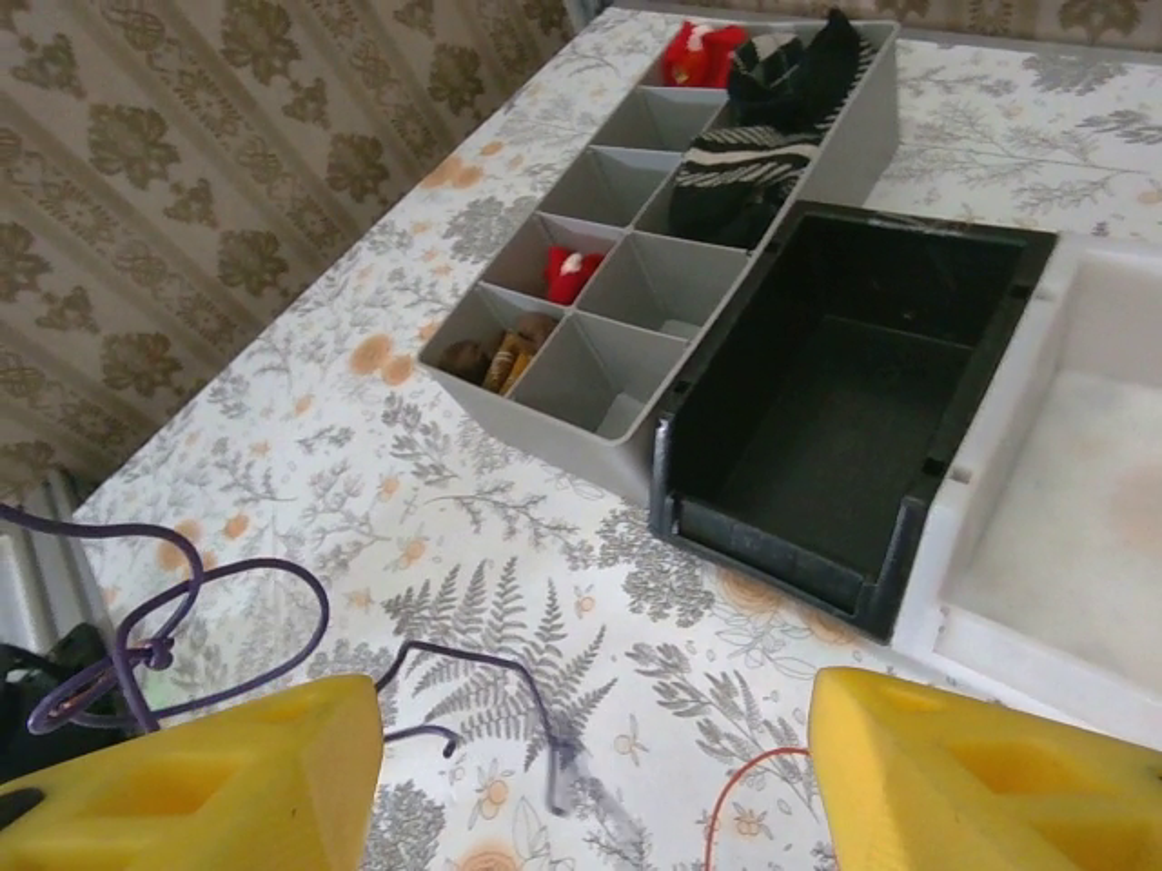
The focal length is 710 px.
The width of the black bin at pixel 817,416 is 4.7 inches.
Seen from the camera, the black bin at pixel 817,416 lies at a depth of 14.9 inches.
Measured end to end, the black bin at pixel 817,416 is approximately 7.1 inches.
